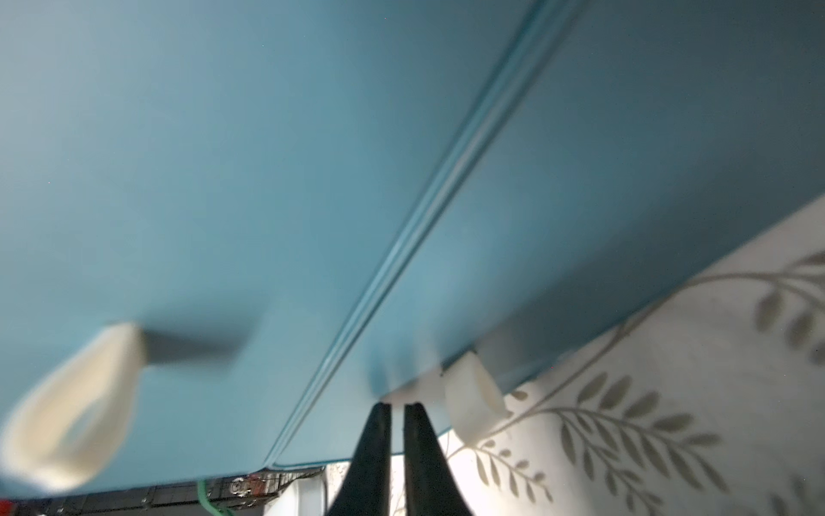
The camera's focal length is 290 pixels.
what move, relative to the hand itself, reaches the small white tab handle located at <90, 388>
Answer in meters. Format: JSON Count left and down and forward as positive.

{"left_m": 0.046, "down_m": -0.053, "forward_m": -0.033}

